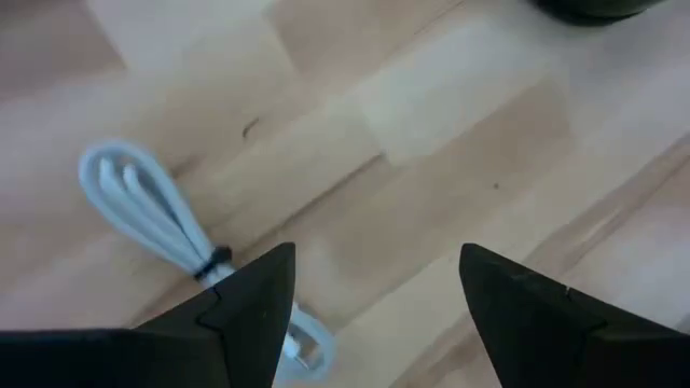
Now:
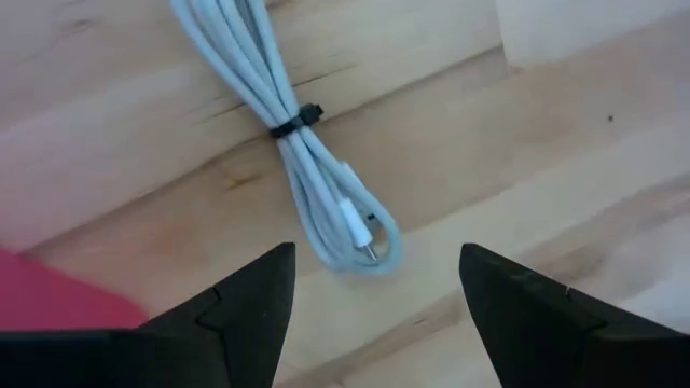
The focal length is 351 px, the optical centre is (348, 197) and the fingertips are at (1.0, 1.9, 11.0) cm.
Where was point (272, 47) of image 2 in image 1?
[179, 207]
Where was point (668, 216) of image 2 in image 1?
[574, 256]
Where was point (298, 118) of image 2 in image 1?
[211, 260]
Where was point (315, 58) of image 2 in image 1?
[224, 203]
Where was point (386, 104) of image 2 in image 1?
[294, 224]
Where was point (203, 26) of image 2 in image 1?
[114, 206]
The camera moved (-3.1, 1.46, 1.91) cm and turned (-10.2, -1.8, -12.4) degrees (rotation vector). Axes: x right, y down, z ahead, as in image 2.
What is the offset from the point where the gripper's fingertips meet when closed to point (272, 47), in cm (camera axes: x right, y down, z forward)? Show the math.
In image 1: (179, 207)
Lens distortion: small
Without the rotation = (179, 207) rotated by (10.2, 1.8, 12.4) degrees = (198, 109)
Shift in x = 198 - 272 = -74 px
Pixels from centre = 198 - 348 = -150 px
Depth = (focal length * move right - pixels from centre * move ahead) / shift = (351 * (-3.1) - (-150) * 1.91) / (-74) = (-1088.1 - (-286.5)) / (-74) = -801.6 / (-74) = 10.8 cm
Right of the camera = (x - centre x) * depth / focal length = (272 - 348) * 10.8 / 351 = -2.3 cm
Down from the camera = (y - centre y) * depth / focal length = (47 - 197) * 10.8 / 351 = -4.6 cm
From the fingertips = (right, down, depth) - fingertips = (-2.3, -4.6, 10.8) - (1.0, 1.9, 11.0) = (-3.3, -6.5, -0.2) cm
Is that point where the fingertips would close? no
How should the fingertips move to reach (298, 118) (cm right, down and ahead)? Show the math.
In image 1: (211, 260)
Lens distortion: small
Without the rotation = (211, 260) rotated by (10.2, 1.8, 12.4) degrees = (221, 168)
Shift in x = 221 - 298 = -77 px
Pixels from centre = 221 - 348 = -127 px
Depth = (focal length * move right - pixels from centre * move ahead) / shift = (351 * (-3.1) - (-127) * 1.91) / (-77) = (-1088.1 - (-242.57)) / (-77) = -845.53 / (-77) = 11.0 cm
Right of the camera = (x - centre x) * depth / focal length = (298 - 348) * 11.0 / 351 = -1.6 cm
Down from the camera = (y - centre y) * depth / focal length = (118 - 197) * 11.0 / 351 = -2.5 cm
From the fingertips = (right, down, depth) - fingertips = (-1.6, -2.5, 11.0) - (1.0, 1.9, 11.0) = (-2.6, -4.4, 0.0) cm
Is that point where the fingertips would close? no
